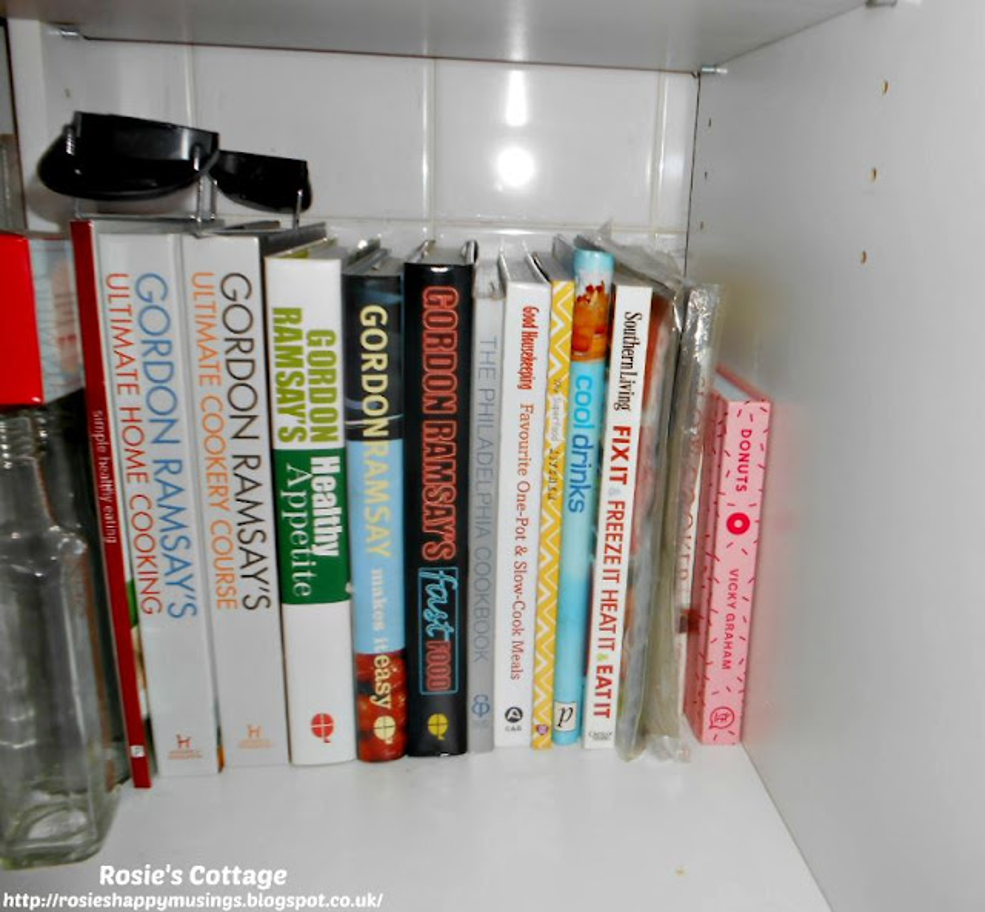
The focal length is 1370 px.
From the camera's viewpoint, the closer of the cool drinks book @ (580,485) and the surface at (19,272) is the surface at (19,272).
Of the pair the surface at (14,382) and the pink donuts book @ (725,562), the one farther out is the pink donuts book @ (725,562).
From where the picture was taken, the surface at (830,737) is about 0.586 m away.
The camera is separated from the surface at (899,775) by 0.530 m.
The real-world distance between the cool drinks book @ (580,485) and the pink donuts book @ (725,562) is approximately 0.082 m.
